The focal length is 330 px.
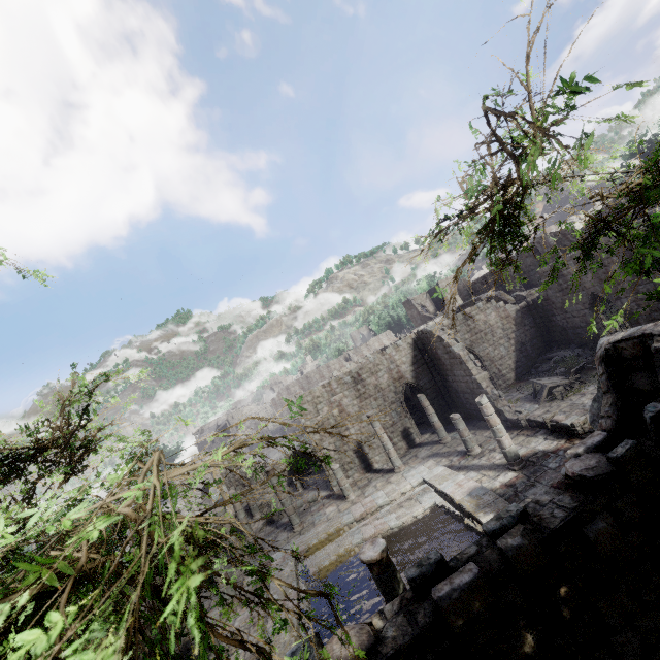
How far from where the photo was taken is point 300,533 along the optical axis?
18766 millimetres

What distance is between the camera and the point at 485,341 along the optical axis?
25.4 m

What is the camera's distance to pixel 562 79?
148 centimetres

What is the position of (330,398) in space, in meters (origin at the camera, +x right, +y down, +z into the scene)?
(0.04, 4.88, 23.48)

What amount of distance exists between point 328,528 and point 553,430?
11.9 metres

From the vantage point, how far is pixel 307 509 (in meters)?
21.8

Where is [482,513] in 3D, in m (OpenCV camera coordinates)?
(5.59, 6.72, 12.12)

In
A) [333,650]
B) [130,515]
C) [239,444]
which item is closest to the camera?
[130,515]

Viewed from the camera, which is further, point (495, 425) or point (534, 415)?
point (534, 415)

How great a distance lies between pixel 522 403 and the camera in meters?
20.8

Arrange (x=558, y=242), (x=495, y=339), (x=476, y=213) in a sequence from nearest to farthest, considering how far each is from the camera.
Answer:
(x=476, y=213)
(x=495, y=339)
(x=558, y=242)

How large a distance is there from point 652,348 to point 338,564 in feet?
48.7

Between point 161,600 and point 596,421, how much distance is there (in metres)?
6.60

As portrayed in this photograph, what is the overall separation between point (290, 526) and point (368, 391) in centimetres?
999

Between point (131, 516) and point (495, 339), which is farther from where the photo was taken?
point (495, 339)

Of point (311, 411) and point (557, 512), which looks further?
point (311, 411)

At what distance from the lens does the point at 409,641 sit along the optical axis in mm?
3707

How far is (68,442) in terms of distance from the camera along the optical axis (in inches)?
159

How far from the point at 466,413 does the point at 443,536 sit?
37.1 ft

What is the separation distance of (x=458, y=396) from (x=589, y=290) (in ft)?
34.8

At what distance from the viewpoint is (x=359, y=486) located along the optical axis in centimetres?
2128

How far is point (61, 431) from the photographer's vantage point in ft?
13.1

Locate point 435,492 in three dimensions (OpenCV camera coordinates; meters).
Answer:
(5.09, 7.83, 15.90)
